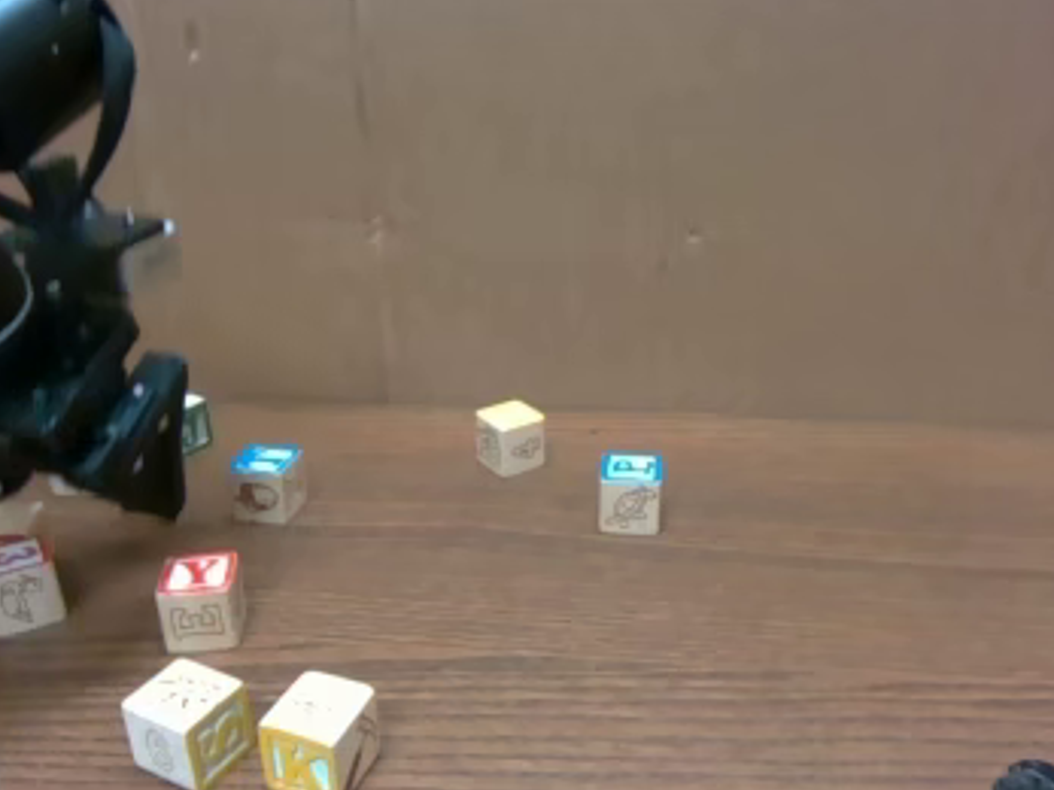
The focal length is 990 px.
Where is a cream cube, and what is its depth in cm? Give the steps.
Location: (189, 712)
Opposite edges: (141, 767), (234, 681)
Apparent size = sqrt((234 - 141)^2 + (767 - 681)^2) = 127 px
Real size ≈ 4.5 cm
Depth = focal length * real size / apparent size = 990 * 4.5 / 127 = 35.1 cm
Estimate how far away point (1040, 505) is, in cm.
51.1
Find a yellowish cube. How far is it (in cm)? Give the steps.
Location: (323, 721)
Opposite edges: (261, 721), (378, 755)
Apparent size = sqrt((378 - 261)^2 + (755 - 721)^2) = 122 px
Real size ≈ 4.4 cm
Depth = focal length * real size / apparent size = 990 * 4.4 / 122 = 35.7 cm
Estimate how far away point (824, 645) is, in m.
0.410
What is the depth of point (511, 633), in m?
0.421
